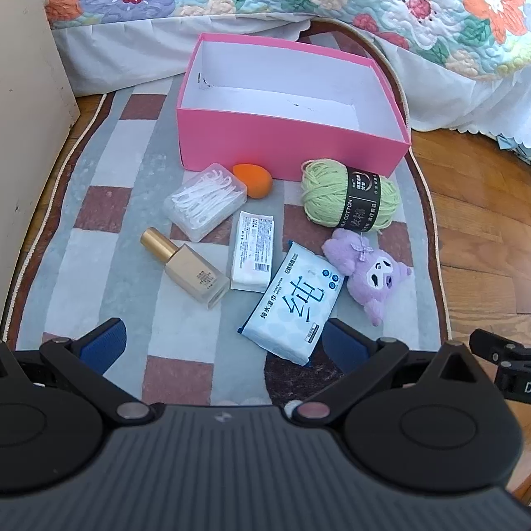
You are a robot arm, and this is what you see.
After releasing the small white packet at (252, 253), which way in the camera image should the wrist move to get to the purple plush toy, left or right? Right.
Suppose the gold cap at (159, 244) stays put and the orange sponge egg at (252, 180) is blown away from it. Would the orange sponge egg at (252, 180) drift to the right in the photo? Yes.
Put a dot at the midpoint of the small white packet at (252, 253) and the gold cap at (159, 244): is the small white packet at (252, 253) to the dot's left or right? Right.
